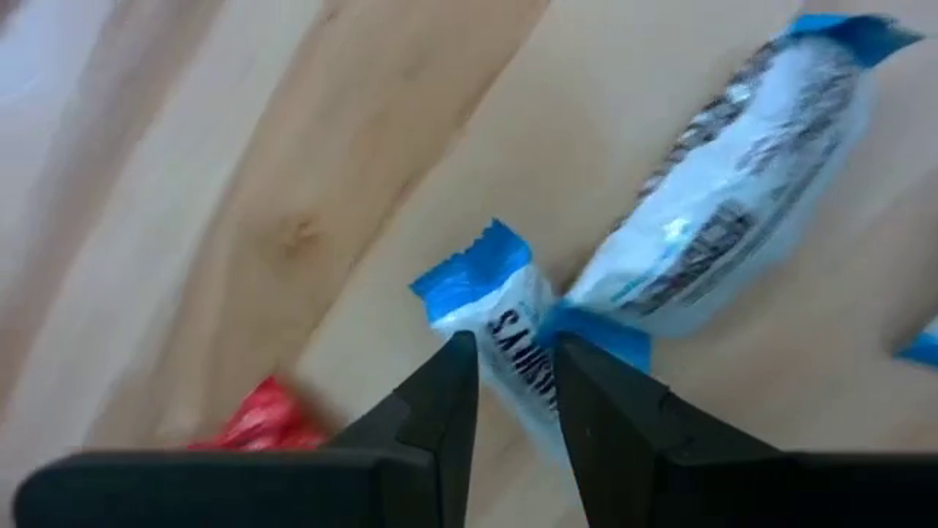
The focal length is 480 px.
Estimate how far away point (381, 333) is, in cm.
13.3
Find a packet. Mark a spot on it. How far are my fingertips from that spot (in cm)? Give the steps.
Where the fingertips would meet: at (517, 352), depth: about 11.0 cm
Packet: at (714, 225), depth: about 9.6 cm
Forward = object depth - fingertip depth = 9.6 - 11.0 = -1.4 cm
Right of the fingertips: about 3.9 cm
Down from the fingertips: about -2.8 cm
Straight-line distance = sqrt(forward^2 + right^2 + down^2) = sqrt((-1.4)^2 + 3.9^2 + (-2.8)^2) = 5.0 cm
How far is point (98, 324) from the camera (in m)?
0.144
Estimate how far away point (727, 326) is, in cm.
12.1
